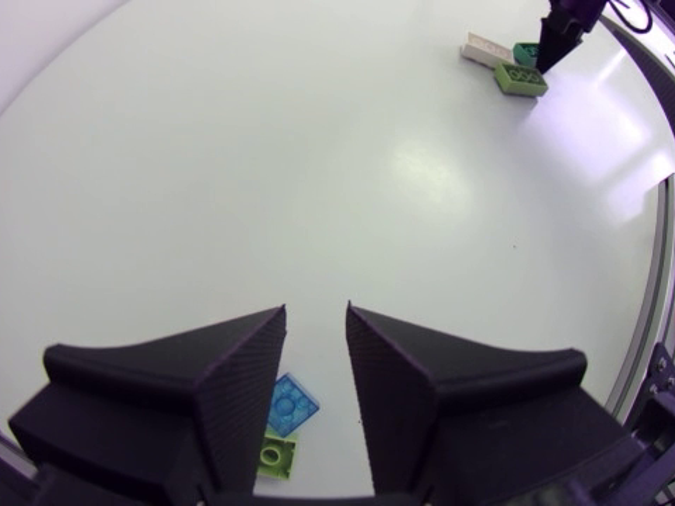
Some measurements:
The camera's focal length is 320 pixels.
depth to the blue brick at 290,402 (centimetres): 19.0
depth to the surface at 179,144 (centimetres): 25.3
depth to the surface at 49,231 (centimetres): 22.2
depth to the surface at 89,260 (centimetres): 21.9
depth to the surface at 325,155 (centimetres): 25.6
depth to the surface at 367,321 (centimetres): 8.8
